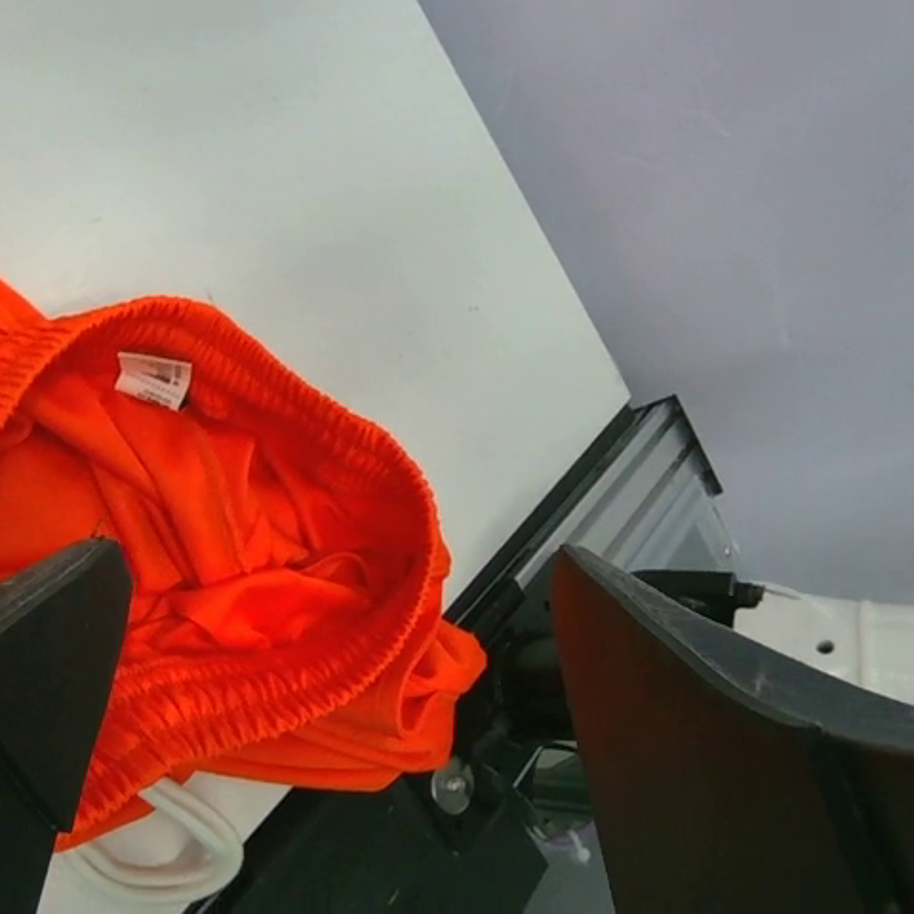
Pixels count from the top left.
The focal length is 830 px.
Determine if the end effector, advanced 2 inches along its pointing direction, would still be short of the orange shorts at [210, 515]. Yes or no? Yes
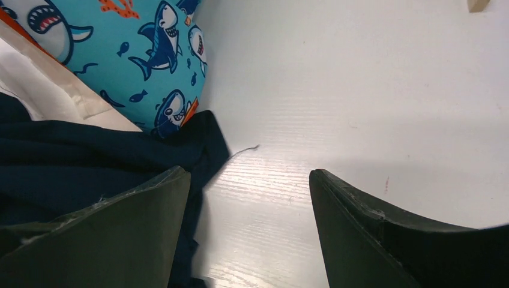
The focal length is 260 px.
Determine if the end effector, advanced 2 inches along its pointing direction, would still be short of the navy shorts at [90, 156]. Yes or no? Yes
